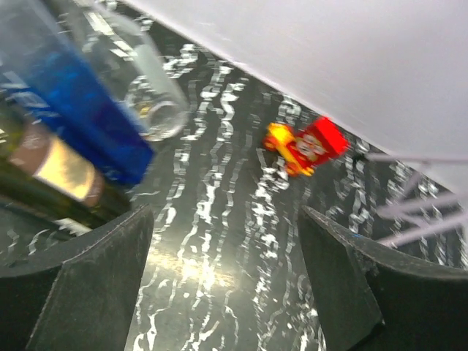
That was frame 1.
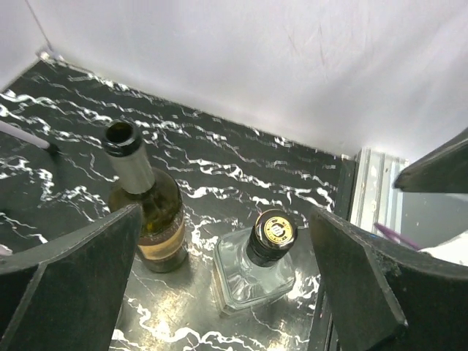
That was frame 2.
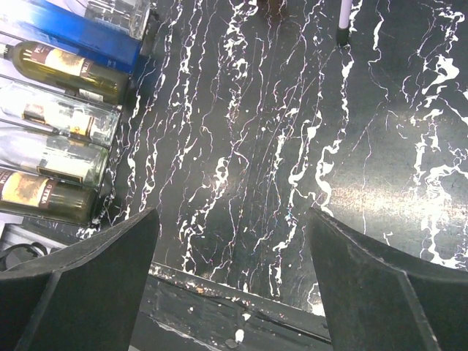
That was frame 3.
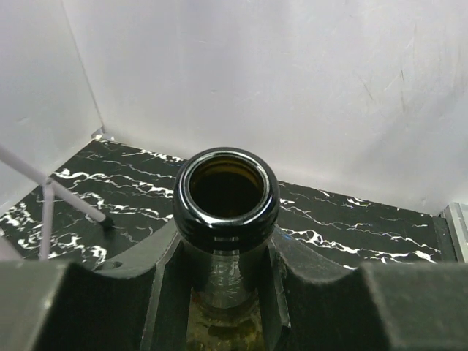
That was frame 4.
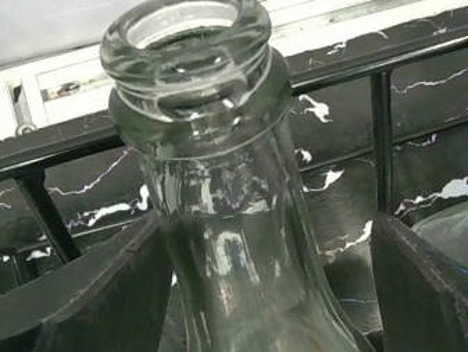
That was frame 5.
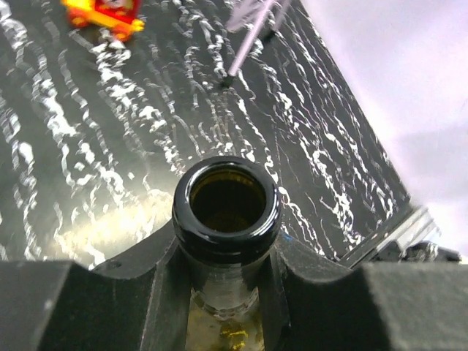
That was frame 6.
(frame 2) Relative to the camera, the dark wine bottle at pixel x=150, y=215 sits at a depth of 27 cm.
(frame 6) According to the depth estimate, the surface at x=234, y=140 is 53 cm from the camera.
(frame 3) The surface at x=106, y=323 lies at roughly 9 cm from the camera.
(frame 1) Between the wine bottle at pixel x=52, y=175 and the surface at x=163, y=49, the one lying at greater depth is the surface at x=163, y=49.
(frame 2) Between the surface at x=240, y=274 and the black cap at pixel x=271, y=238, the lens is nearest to the black cap at pixel x=271, y=238.
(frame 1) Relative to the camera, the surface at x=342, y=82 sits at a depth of 57 cm.
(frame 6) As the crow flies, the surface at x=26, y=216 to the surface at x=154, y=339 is 35 cm.
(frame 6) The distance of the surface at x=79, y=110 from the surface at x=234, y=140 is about 26 cm.
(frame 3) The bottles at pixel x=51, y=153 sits 54 cm from the camera.
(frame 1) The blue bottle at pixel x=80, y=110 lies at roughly 29 cm from the camera.
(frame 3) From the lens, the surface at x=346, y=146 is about 41 cm away.
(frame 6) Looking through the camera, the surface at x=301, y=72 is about 70 cm away.
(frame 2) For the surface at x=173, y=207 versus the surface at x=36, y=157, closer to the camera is the surface at x=173, y=207.
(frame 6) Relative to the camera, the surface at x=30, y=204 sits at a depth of 35 cm.
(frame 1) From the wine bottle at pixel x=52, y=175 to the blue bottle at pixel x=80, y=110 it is 7 cm.
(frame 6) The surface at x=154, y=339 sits 7 cm from the camera.
